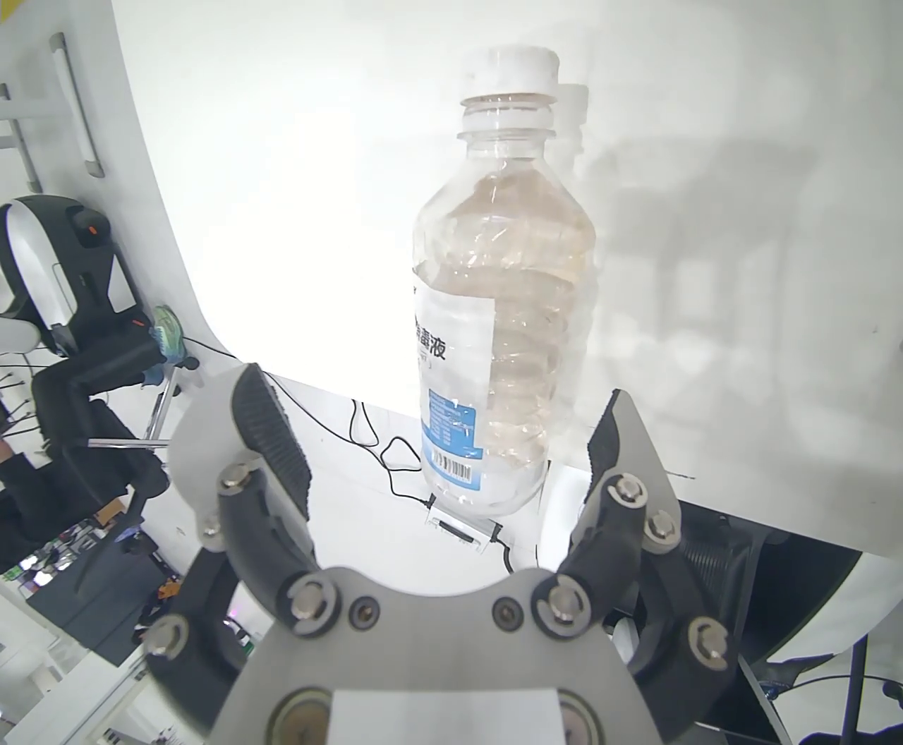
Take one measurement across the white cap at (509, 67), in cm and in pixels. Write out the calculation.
Actual size ≈ 1.2 cm
Opposite edges: (509, 45), (511, 93)
Apparent size = √((511 - 509)² + (93 - 45)²) = 48 px
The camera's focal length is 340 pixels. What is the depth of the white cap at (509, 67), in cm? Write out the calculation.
Distance = focal length · actual size / apparent size = 340 · 1.2 / 48 = 8.5 cm
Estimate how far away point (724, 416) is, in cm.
15.3
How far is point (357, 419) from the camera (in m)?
1.23
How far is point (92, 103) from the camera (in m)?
1.01
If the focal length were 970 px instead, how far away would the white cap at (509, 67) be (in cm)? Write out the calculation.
Distance = focal length · actual size / apparent size = 970 · 1.2 / 48 = 24.2 cm
